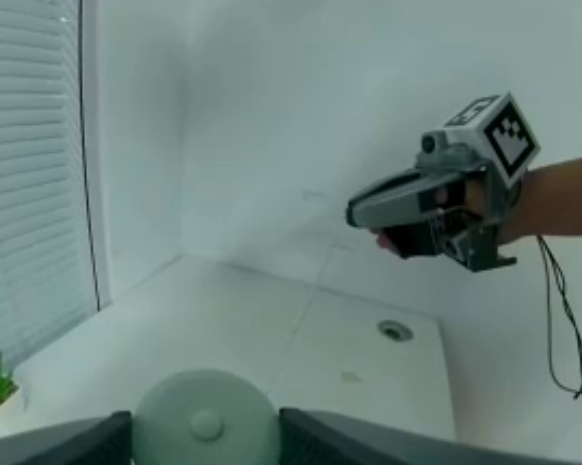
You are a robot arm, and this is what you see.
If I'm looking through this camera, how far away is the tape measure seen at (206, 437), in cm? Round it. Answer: Approximately 9 centimetres.
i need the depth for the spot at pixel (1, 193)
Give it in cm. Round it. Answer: Close to 33 centimetres.
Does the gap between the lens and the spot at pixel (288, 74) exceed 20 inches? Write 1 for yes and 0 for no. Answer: 1
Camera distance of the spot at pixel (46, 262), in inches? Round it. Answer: I'd estimate 16 inches.
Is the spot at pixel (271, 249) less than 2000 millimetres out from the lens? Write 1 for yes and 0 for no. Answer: 1
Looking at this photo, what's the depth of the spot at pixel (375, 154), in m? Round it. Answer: I'd say 0.64 metres.
